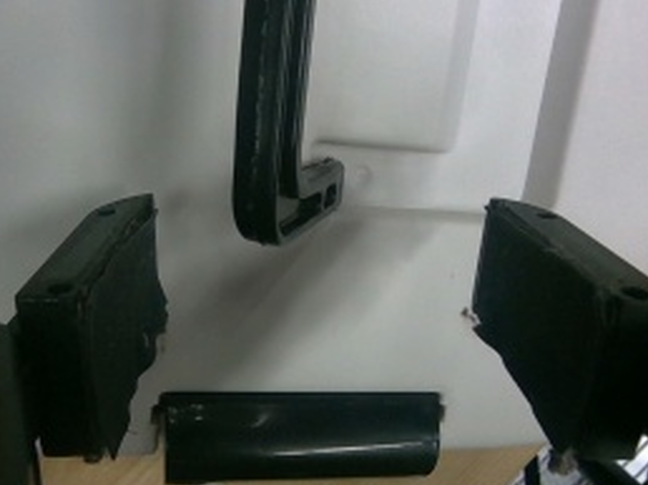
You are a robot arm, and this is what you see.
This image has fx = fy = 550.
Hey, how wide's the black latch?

Somewhere near 0.021 metres.

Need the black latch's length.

About 0.067 metres, I think.

